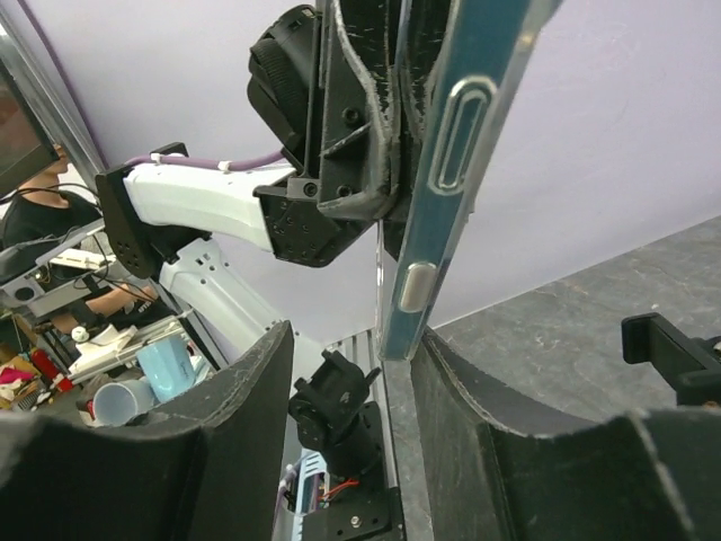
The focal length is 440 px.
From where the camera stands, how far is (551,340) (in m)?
0.591

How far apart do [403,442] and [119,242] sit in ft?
1.296

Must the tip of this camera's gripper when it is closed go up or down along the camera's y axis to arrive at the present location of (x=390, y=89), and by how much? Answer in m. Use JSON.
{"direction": "up", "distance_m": 0.069}

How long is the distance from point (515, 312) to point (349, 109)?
58.5cm

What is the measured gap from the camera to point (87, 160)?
2.178ft

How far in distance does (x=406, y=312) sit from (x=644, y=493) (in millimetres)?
74

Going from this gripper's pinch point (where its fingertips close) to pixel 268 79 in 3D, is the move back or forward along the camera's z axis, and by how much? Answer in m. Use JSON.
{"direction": "forward", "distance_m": 0.109}

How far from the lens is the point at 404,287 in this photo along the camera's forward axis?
0.098 m

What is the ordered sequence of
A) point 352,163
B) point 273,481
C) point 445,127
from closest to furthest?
point 445,127
point 273,481
point 352,163

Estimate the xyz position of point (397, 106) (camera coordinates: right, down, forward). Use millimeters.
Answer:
(10, -42, 111)

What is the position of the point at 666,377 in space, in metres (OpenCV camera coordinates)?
(0.191, 0.066, 0.271)

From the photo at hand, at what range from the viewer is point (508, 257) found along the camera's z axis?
0.779 metres

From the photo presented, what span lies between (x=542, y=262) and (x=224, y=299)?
0.574 metres

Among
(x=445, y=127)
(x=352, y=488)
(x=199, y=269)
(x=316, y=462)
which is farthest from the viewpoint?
(x=316, y=462)

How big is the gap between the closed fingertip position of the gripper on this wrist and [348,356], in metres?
0.635

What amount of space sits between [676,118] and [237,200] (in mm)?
725

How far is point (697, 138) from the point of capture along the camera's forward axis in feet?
2.322

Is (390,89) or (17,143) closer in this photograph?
(390,89)

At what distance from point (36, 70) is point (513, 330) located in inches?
30.27

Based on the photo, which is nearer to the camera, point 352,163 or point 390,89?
point 390,89

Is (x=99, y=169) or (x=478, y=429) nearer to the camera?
(x=478, y=429)

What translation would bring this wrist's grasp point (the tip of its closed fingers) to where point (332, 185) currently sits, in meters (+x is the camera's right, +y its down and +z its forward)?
(-0.008, -0.055, 0.024)

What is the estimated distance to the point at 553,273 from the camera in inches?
31.21

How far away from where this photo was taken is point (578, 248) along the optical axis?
30.55 inches

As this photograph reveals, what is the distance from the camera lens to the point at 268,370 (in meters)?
0.104

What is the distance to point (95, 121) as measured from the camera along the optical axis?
663mm

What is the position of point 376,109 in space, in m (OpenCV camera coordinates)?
(0.005, -0.042, 0.114)
